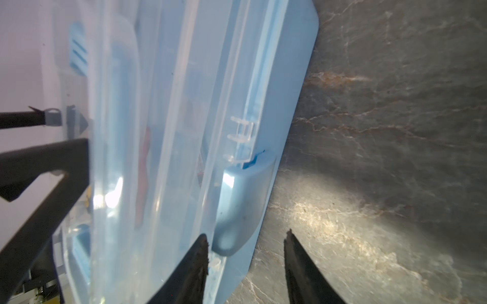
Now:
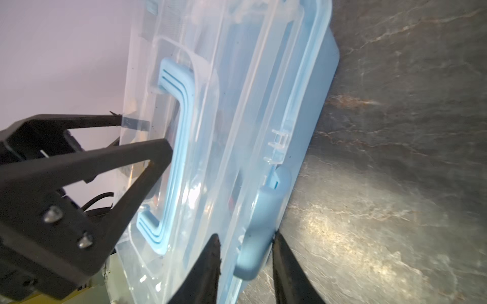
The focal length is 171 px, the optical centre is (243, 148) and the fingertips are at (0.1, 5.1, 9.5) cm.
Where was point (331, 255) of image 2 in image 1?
[318, 259]
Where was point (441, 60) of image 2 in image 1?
[441, 18]
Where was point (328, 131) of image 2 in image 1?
[309, 117]
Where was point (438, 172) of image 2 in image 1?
[439, 158]
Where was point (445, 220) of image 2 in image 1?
[447, 214]
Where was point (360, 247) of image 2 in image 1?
[350, 249]
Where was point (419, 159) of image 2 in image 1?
[415, 144]
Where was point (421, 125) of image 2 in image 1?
[418, 102]
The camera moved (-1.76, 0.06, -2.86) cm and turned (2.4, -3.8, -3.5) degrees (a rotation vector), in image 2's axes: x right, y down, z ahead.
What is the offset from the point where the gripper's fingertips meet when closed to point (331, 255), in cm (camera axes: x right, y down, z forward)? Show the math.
Same point in image 1: (318, 259)
Lens distortion: small
With the camera's turn undone = (318, 259) rotated by (-2.4, 3.8, 3.5) degrees = (327, 278)
Shift in y = 278 - 255 = 23 px
Pixels from centre = 278 - 148 = 130 px
Depth = (focal length * move down - pixels from centre * move ahead) / shift = (171 * 0.06 - 130 * (-2.86)) / 23 = (10.26 - (-371.8)) / 23 = 382.06 / 23 = 16.6 cm
Right of the camera ~ 8.5 cm
Down from the camera ~ 9.7 cm
From the fingertips = (right, down, depth) - fingertips = (8.5, 9.7, 16.6) - (0.1, 5.1, 9.5) = (8.4, 4.6, 7.1) cm
Would the fingertips close on that exact spot? no
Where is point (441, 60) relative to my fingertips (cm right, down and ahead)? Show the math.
Same point in image 1: (441, 18)
Lens distortion: small
With the camera's turn undone = (441, 18) rotated by (-2.4, 3.8, 3.5) degrees = (471, 32)
Shift in x = 471 - 441 = 30 px
Pixels from centre = 471 - 243 = 228 px
Depth = (focal length * move right - pixels from centre * move ahead) / shift = (171 * (-1.76) - 228 * (-2.86)) / 30 = (-300.96 - (-652.08)) / 30 = 351.12 / 30 = 11.7 cm
Right of the camera ~ 13.6 cm
Down from the camera ~ -5.6 cm
From the fingertips = (right, down, depth) - fingertips = (13.6, -5.6, 11.7) - (0.1, 5.1, 9.5) = (13.5, -10.7, 2.2) cm
Would the fingertips close on that exact spot? no
